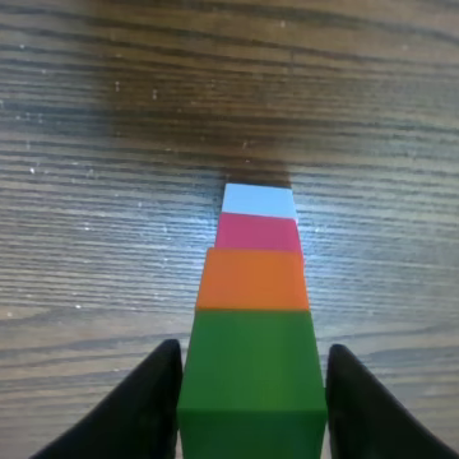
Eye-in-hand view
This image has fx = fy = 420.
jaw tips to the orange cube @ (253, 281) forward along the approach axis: 1.0 cm
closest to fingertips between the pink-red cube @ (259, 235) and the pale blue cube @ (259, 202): the pink-red cube
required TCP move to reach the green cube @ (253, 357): 0.0 cm right, 1.4 cm up and 1.3 cm back
